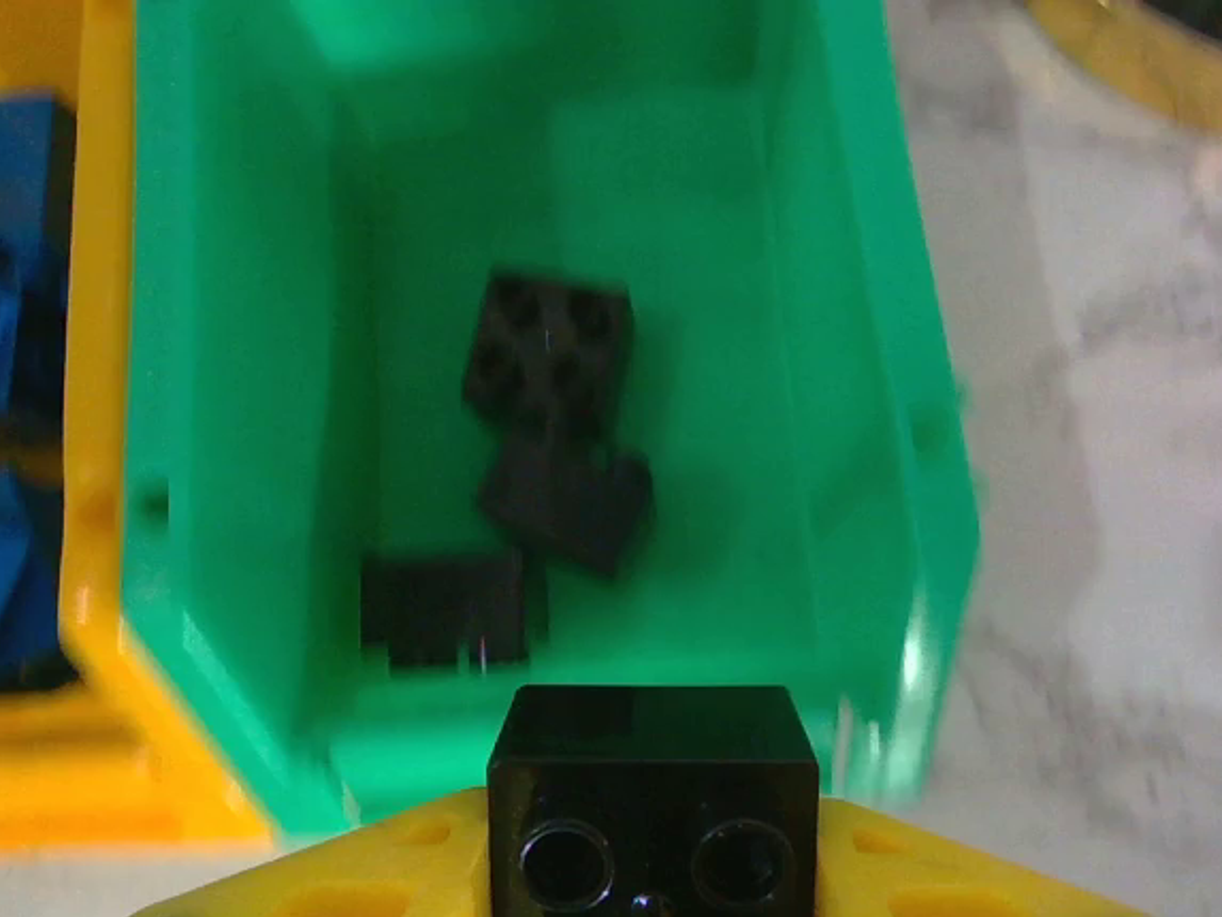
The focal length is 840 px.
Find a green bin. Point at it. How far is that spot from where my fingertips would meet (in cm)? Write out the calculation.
Where the fingertips would meet: pixel (653, 842), depth ≈ 9.3 cm
Green bin: pixel (346, 158), depth ≈ 19.0 cm
Forward = object depth - fingertip depth = 19.0 - 9.3 = 9.7 cm
Right of the fingertips ≈ -6.9 cm
Down from the fingertips ≈ -11.8 cm
Straight-line distance = √(forward² + right² + down²) = √(9.7² + (-6.9)² + (-11.8)²) = 16.8 cm
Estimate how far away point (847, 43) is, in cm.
12.7
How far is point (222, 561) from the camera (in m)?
0.130
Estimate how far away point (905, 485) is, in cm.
11.6
